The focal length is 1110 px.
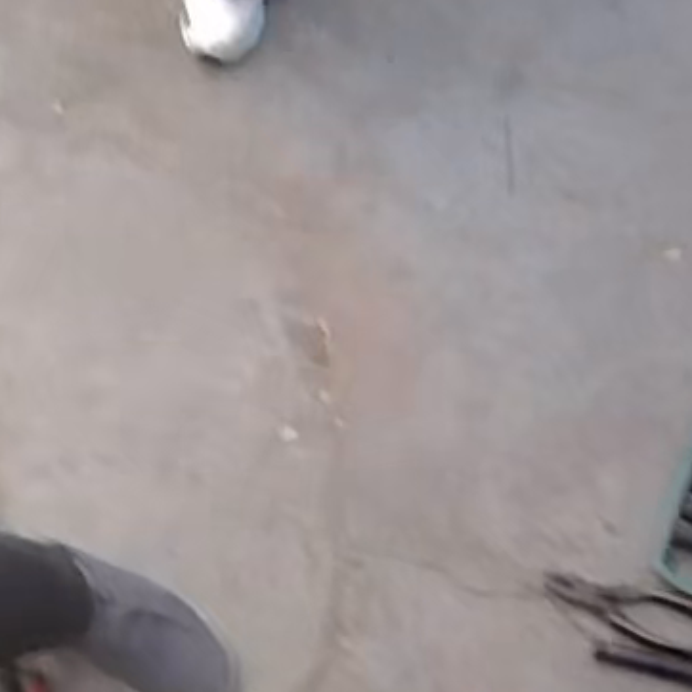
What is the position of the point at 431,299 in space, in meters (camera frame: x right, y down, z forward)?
(0.108, -0.060, 1.404)

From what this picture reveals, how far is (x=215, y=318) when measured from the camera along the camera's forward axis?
137.5 cm

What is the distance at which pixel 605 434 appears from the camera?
4.315 feet

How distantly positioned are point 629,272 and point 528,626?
1.524ft

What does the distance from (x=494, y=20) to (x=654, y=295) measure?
0.46m

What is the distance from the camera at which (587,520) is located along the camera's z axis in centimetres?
127.1

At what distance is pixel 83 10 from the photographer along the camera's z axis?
5.158 ft

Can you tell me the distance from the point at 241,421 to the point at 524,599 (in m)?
0.39

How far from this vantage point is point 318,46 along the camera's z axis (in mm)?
1520

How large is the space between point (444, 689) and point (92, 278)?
25.49 inches

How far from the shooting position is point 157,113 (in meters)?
1.49

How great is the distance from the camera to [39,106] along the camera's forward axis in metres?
1.49

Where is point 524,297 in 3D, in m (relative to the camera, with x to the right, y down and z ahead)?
(0.228, -0.062, 1.404)

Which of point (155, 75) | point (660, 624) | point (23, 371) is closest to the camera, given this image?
point (660, 624)

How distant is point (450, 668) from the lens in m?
1.23

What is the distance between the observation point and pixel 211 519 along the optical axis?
1.28 meters

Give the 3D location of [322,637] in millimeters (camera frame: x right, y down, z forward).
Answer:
(-26, 321, 1238)

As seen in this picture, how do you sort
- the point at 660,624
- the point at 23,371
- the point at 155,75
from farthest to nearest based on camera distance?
the point at 155,75 → the point at 23,371 → the point at 660,624

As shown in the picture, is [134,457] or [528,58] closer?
[134,457]

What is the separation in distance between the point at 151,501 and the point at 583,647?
51.2 cm

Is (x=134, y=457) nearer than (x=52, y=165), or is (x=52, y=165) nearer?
(x=134, y=457)

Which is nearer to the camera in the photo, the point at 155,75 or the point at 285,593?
the point at 285,593

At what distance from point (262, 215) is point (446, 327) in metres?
0.28
